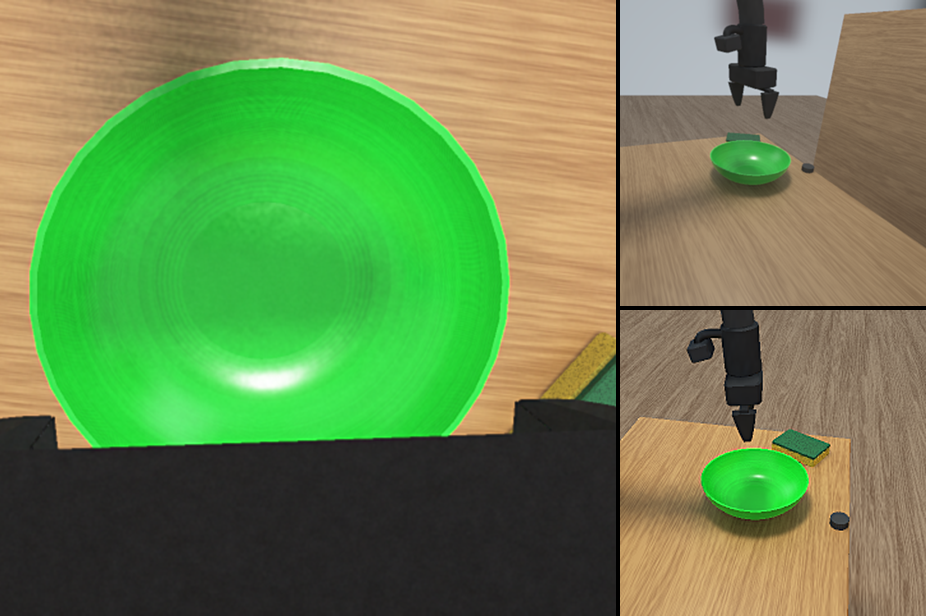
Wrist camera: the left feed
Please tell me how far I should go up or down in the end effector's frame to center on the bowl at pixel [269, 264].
up 13 millimetres
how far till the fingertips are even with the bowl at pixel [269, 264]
160 millimetres
